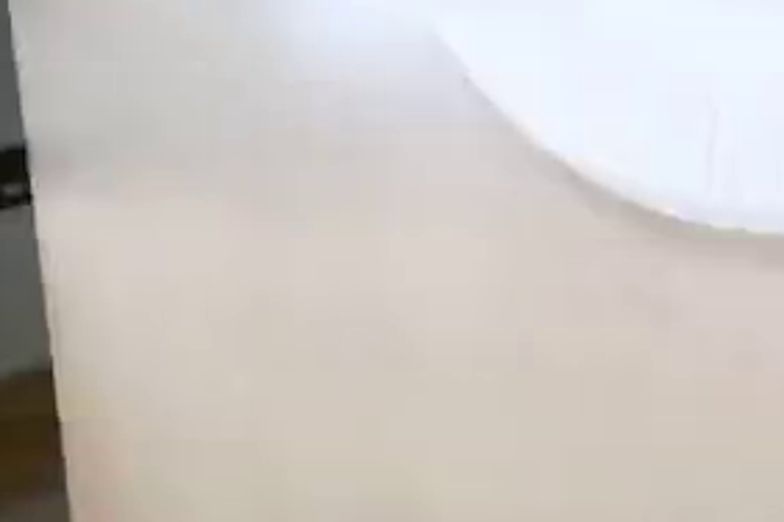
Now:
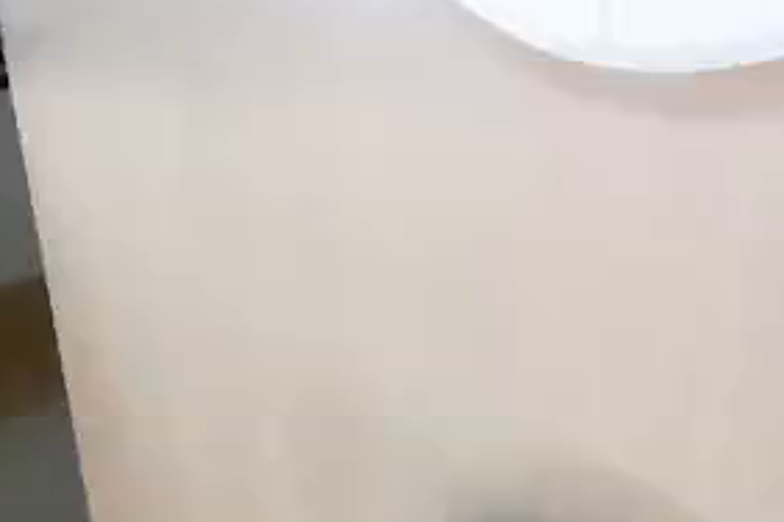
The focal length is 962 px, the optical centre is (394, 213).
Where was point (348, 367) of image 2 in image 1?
[401, 491]
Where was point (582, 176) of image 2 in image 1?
[659, 321]
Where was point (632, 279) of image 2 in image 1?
[708, 416]
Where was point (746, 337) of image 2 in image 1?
out of view
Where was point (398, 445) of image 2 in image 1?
out of view
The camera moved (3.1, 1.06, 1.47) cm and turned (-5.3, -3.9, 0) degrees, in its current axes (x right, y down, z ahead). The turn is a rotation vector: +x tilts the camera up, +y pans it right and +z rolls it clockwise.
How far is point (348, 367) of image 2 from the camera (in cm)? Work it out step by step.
In image 1: (401, 491)
Lens distortion: small
Without the rotation = (401, 491) rotated by (5.3, 3.9, 0) degrees = (466, 397)
Parallax in x = 466 - 348 = 118 px
Pixels from centre = 466 - 394 = 72 px
Depth = (focal length * move right - pixels from centre * move ahead) / parallax = (962 * 3.1 - 72 * 1.47) / 118 = (2982.2 - 105.84) / 118 = 2876.36 / 118 = 24.4 cm
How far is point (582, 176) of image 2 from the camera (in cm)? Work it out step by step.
In image 1: (659, 321)
Lens distortion: small
Without the rotation = (659, 321) rotated by (5.3, 3.9, 0) degrees = (729, 233)
Parallax in x = 729 - 582 = 147 px
Pixels from centre = 729 - 394 = 335 px
Depth = (focal length * move right - pixels from centre * move ahead) / parallax = (962 * 3.1 - 335 * 1.47) / 147 = (2982.2 - 492.45) / 147 = 2489.75 / 147 = 16.9 cm
